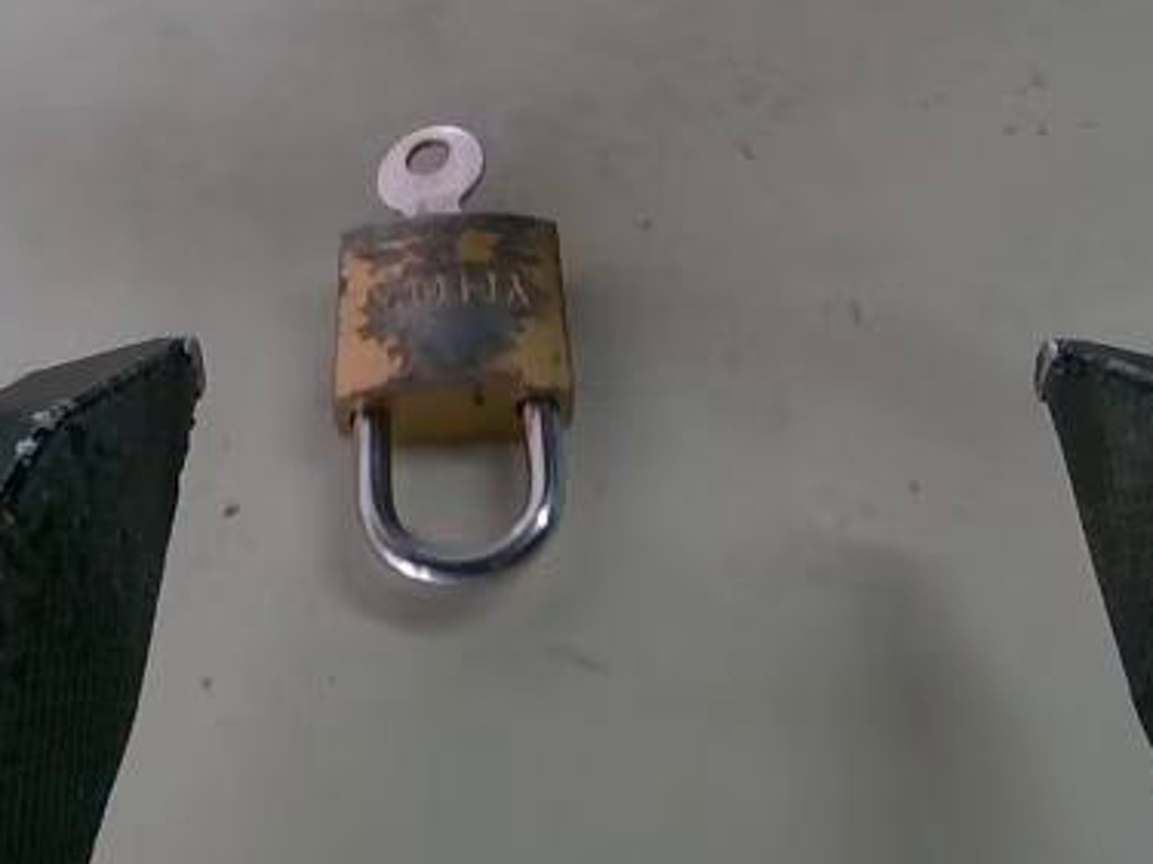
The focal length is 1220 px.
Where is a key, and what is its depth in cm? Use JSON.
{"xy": [431, 170], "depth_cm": 14.1}
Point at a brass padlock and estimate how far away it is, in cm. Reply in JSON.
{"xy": [453, 324], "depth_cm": 11.9}
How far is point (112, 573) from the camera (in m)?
0.081
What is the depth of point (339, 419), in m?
0.117
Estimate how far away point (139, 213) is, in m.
0.135
